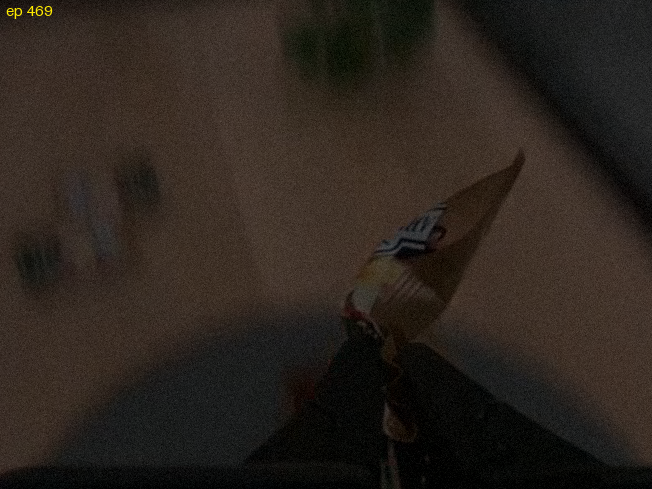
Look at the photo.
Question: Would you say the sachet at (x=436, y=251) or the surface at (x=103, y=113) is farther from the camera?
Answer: Looking at the sachet at (x=436, y=251) and the surface at (x=103, y=113), the one further back is the surface at (x=103, y=113).

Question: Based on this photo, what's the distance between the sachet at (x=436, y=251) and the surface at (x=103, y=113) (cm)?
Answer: The distance separating the sachet at (x=436, y=251) and the surface at (x=103, y=113) is roughly 43.8 cm.

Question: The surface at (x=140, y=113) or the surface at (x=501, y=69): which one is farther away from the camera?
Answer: Of the surface at (x=140, y=113) and the surface at (x=501, y=69), the camera is farther from the surface at (x=501, y=69).

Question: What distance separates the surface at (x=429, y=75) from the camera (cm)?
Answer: The depth of the surface at (x=429, y=75) is 54.2 cm.

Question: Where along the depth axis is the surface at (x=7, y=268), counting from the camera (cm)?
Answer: From the viewpoint of this photo, the surface at (x=7, y=268) is 36.4 cm away.

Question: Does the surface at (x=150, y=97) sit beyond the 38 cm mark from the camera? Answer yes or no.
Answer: Yes

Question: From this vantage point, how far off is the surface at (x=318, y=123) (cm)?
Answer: The photo places the surface at (x=318, y=123) at a depth of 48.3 cm.

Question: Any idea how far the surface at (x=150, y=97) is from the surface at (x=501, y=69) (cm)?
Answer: The surface at (x=501, y=69) lies at a distance from the surface at (x=150, y=97) of about 34.9 cm.

